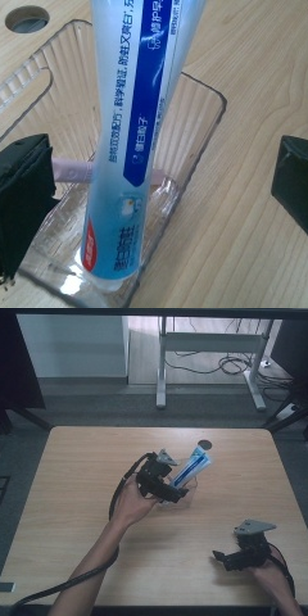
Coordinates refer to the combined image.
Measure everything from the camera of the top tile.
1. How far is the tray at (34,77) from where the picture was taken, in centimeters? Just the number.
14.0
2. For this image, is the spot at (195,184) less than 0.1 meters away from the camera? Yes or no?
No.
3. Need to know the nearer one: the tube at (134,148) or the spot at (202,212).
tube at (134,148)
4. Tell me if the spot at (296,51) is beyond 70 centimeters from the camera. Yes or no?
No.
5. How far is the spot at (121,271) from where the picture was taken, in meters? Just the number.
0.145
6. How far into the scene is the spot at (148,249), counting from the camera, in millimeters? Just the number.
199
